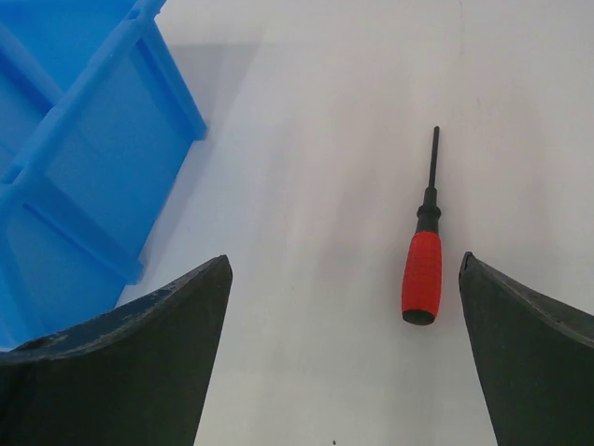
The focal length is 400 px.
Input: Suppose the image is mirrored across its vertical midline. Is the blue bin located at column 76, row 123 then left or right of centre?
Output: Right.
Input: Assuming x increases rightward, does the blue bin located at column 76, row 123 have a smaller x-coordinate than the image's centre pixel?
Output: Yes.
